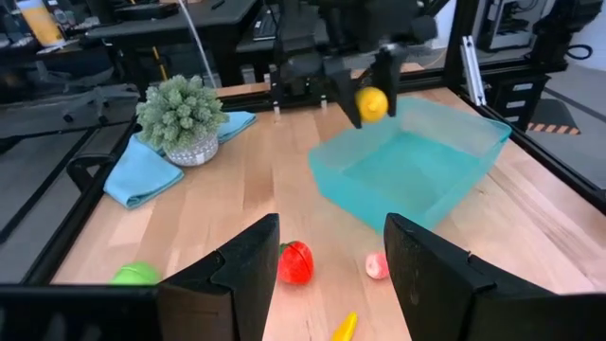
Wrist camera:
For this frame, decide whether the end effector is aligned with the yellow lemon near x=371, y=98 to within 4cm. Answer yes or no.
No
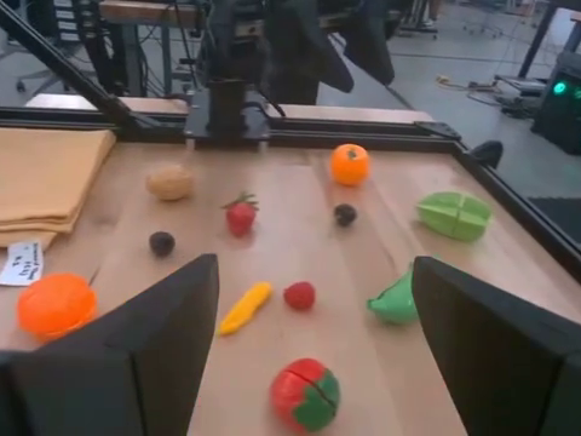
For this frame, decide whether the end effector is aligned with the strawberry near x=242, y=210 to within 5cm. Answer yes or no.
No
